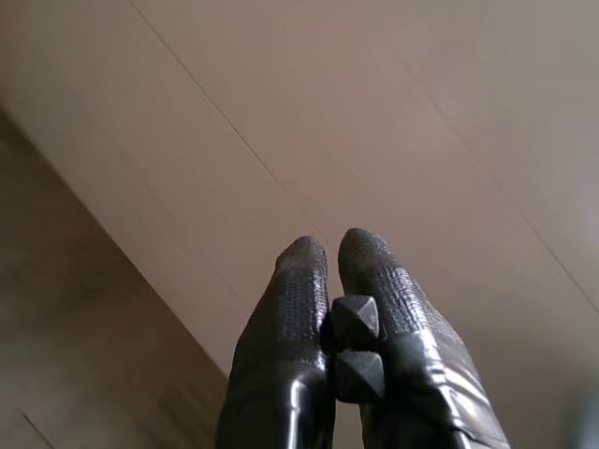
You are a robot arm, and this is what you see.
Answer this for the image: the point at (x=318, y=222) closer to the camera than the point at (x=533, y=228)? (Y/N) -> N
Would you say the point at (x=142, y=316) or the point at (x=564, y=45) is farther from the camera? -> the point at (x=142, y=316)
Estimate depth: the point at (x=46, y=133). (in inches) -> approx. 31.9 inches
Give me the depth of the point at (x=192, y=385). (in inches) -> approx. 32.3 inches
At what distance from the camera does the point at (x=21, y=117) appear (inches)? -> approx. 32.3 inches
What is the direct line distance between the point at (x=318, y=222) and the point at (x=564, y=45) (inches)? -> approx. 13.9 inches
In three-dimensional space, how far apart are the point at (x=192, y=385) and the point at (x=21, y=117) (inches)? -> approx. 27.2 inches
